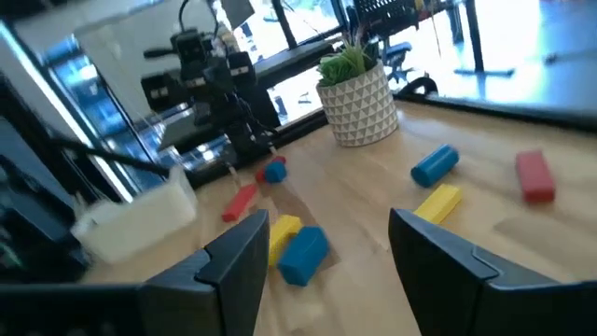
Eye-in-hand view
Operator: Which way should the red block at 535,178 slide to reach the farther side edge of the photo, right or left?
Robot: Left
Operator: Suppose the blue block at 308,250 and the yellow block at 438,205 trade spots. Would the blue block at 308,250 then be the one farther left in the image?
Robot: No
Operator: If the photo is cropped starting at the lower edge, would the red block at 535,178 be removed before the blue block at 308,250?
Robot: No
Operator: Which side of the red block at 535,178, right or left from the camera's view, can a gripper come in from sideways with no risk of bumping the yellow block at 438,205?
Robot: Right
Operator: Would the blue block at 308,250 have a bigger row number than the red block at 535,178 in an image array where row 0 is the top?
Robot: Yes
